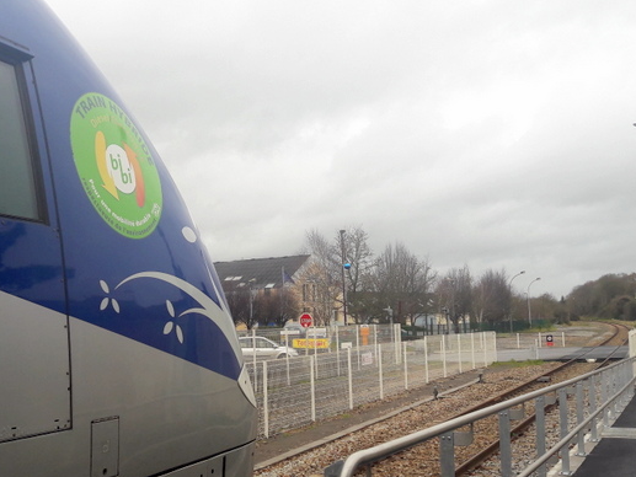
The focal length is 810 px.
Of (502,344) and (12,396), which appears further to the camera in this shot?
(502,344)

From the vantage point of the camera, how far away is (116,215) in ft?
11.0

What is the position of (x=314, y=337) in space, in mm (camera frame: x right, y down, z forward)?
(-110, 2761, 22587)

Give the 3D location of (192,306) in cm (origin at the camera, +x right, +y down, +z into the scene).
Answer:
(-58, 32, 373)

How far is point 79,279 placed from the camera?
299cm

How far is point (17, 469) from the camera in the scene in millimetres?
2596

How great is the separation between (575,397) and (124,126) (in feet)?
26.9

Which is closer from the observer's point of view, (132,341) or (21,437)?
(21,437)

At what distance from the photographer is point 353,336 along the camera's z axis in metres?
27.1

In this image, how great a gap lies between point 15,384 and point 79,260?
59 cm

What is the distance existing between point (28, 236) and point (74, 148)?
0.57 meters

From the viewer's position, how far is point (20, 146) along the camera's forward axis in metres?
3.03

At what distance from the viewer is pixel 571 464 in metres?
10.3

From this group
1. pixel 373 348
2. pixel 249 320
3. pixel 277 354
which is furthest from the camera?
pixel 249 320

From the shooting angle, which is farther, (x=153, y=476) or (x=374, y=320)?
(x=374, y=320)

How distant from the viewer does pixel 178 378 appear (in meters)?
3.49

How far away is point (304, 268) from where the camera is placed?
6808cm

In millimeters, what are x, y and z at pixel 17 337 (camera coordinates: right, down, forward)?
(-999, 329, 2629)

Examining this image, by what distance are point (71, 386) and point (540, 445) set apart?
229 inches

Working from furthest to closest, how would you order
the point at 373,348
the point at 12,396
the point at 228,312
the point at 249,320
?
the point at 249,320 → the point at 373,348 → the point at 228,312 → the point at 12,396

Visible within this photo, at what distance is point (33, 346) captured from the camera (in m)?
2.68

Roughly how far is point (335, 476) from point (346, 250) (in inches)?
2085

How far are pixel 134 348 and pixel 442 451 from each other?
247cm
